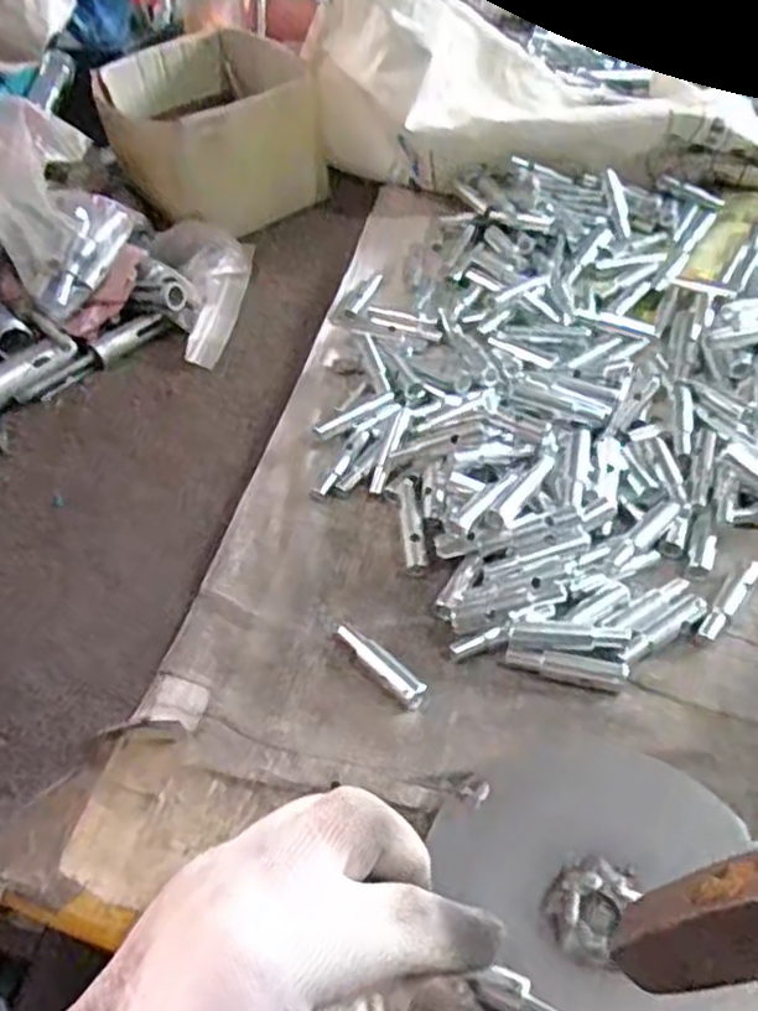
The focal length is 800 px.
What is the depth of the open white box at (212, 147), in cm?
65.3
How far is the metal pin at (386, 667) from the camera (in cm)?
35.0
